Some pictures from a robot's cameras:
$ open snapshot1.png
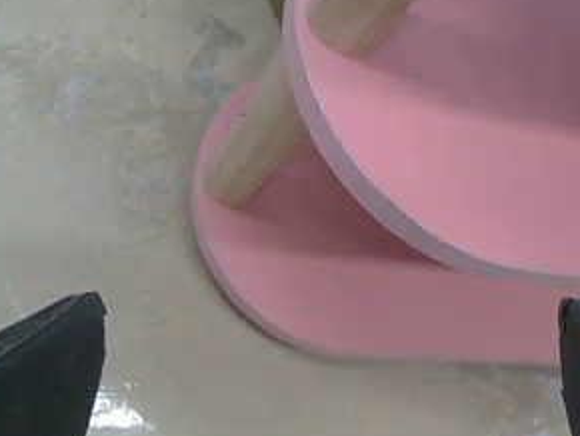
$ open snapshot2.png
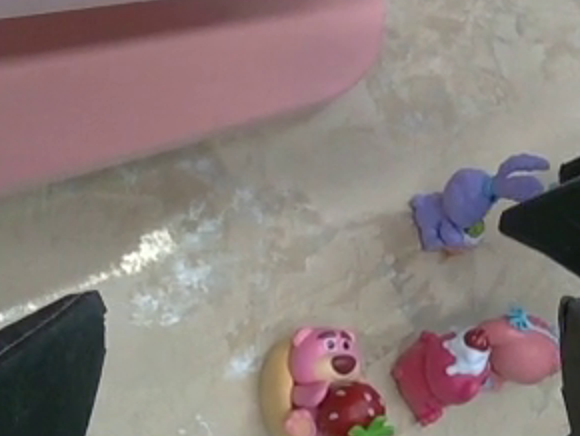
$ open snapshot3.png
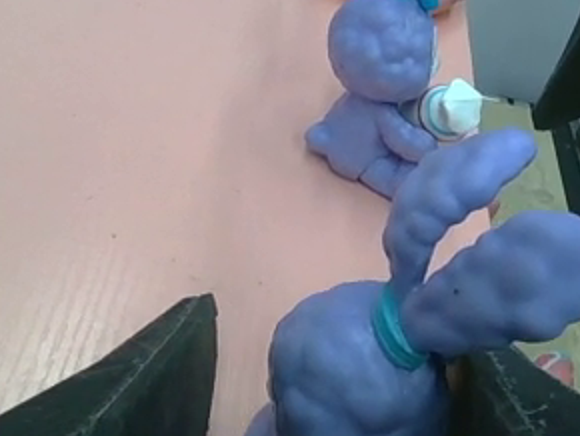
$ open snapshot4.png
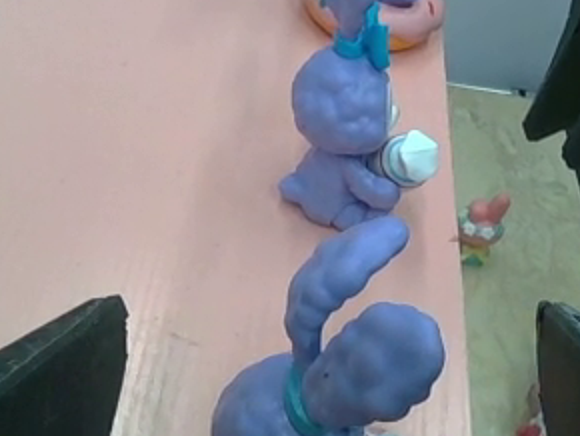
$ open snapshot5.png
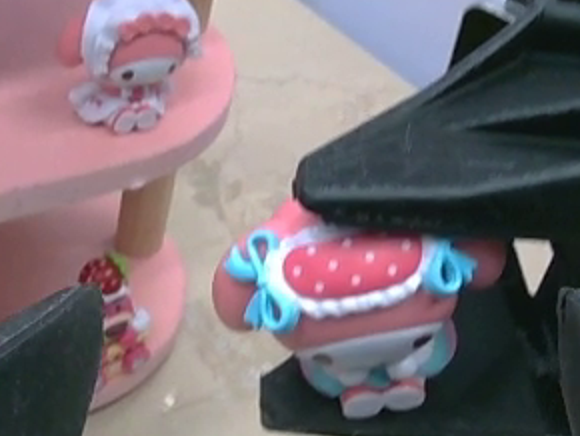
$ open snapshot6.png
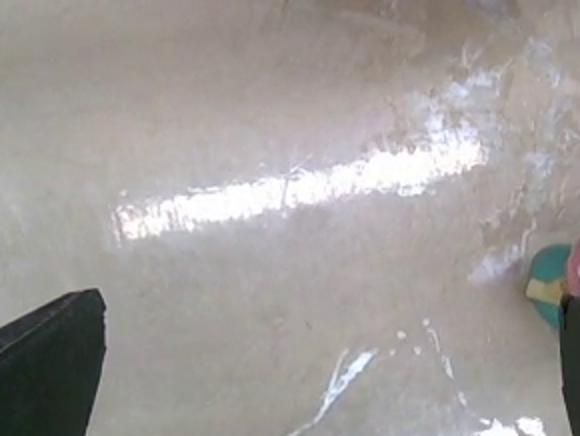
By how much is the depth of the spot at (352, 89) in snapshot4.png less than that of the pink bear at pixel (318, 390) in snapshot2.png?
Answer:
15.3 cm
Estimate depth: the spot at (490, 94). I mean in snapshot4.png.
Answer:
90.1 cm
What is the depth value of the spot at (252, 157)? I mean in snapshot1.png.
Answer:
36.4 cm
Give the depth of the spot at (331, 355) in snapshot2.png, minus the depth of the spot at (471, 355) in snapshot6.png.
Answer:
10.4 cm
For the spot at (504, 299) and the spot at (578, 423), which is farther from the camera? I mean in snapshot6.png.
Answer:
the spot at (504, 299)
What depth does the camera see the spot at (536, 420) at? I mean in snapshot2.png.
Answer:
48.0 cm
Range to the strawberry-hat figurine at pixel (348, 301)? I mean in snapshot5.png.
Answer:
14.3 cm
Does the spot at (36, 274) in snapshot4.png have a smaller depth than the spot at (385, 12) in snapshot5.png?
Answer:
yes
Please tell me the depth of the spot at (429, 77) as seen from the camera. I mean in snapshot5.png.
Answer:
86.1 cm
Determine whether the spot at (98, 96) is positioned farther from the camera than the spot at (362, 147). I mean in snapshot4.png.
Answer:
yes
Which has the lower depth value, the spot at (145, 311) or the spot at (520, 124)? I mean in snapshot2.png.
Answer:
the spot at (145, 311)
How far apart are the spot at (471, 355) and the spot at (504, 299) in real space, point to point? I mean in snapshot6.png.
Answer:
2.4 cm
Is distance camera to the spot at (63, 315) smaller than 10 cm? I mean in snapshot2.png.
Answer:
no
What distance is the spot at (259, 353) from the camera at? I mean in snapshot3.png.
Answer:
18.1 cm
